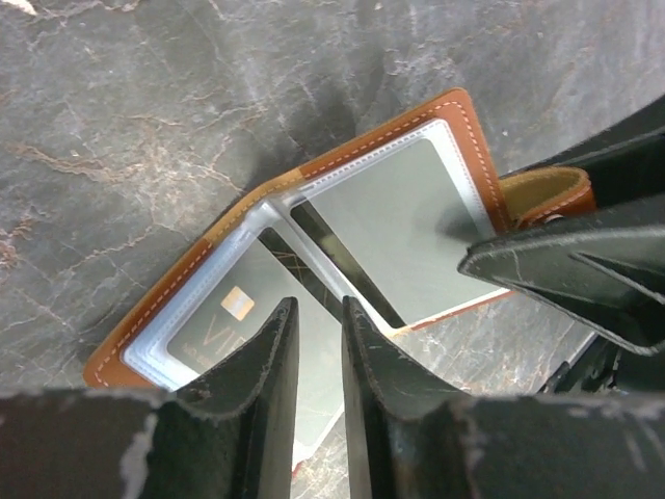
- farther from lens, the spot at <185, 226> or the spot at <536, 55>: The spot at <536, 55>
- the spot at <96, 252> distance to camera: 133 mm
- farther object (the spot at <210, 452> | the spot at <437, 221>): The spot at <437, 221>
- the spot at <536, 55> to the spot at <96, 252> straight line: 244 mm
